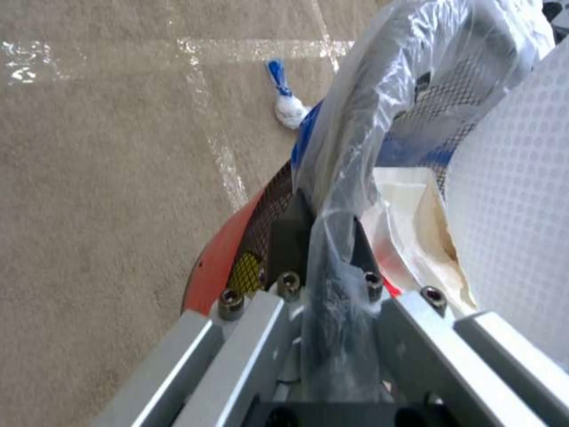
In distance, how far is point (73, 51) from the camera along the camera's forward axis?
40.5 cm

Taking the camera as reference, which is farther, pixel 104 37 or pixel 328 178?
pixel 104 37

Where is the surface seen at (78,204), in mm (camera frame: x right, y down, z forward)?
(-264, -7, 370)

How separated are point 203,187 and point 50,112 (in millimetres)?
219

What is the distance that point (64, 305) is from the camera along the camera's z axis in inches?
13.33

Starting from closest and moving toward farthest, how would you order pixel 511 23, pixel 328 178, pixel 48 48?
pixel 328 178, pixel 511 23, pixel 48 48

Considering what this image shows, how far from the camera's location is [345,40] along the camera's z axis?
1.038 m

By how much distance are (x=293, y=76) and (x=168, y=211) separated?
46.2cm

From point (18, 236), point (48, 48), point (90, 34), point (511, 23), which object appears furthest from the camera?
point (90, 34)

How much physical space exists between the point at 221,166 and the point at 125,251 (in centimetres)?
20.2

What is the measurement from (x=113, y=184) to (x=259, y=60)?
410 millimetres

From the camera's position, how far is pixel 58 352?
32.7 cm

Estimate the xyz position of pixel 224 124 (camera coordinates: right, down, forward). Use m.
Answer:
(-0.115, -0.127, 0.564)

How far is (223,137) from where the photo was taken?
21.96 inches

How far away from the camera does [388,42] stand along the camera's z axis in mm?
108

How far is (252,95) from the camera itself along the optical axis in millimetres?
638

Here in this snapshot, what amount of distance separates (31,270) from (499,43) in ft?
1.466

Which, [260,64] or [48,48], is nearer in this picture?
[48,48]

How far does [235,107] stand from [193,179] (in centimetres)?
16.7

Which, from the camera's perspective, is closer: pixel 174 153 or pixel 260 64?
pixel 174 153

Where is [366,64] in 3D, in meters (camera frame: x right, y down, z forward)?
(0.031, -0.042, 0.109)

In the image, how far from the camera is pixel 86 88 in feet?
1.332

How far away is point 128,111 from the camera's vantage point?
440 millimetres
